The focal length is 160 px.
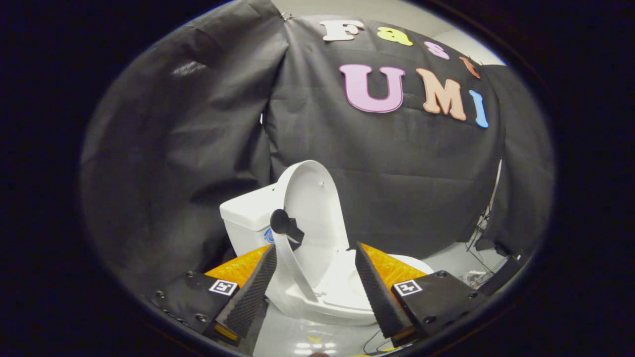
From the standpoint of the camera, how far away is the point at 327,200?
550 mm

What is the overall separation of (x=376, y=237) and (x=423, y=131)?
680 mm

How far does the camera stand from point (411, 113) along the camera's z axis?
611mm

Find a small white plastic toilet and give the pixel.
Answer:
[317, 292]

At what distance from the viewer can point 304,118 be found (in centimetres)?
69.1

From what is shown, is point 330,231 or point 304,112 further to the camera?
point 304,112

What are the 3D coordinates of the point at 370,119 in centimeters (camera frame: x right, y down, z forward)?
(22.3, -33.9, 65.7)

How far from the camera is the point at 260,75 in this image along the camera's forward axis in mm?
495

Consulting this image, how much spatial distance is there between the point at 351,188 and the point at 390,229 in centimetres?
35.0

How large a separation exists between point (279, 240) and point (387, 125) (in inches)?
27.03

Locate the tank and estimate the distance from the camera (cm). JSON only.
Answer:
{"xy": [248, 218], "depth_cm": 27.7}

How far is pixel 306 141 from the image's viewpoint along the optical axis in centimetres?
71.6

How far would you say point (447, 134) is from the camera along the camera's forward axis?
61.1 centimetres

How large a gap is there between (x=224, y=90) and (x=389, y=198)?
0.874 meters

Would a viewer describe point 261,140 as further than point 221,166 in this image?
Yes

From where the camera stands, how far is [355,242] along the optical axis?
834 millimetres

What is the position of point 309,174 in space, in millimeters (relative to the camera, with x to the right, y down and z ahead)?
(-34, -33, 454)

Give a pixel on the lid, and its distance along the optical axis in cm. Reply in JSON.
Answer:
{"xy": [317, 203], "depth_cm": 51.1}

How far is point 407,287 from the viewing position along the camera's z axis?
63mm

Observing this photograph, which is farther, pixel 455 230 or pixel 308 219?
pixel 455 230
